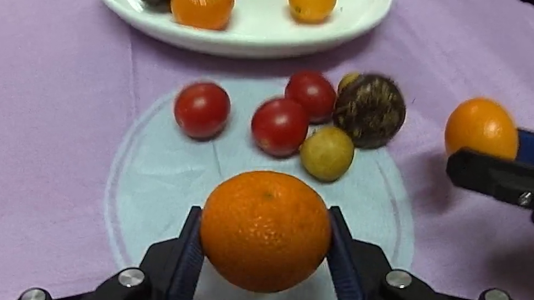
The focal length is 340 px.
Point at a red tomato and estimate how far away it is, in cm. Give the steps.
Position in the image: (201, 105)
Edges: (201, 82), (201, 139)
Apparent size = 139 - 82 = 57 px
True size ≈ 3.0 cm
Depth = focal length · true size / apparent size = 340 · 3.0 / 57 = 17.9 cm
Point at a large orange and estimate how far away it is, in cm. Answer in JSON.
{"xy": [265, 229], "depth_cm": 9.4}
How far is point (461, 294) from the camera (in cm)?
13.9
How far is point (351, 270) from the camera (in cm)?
8.4
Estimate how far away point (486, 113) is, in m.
0.126
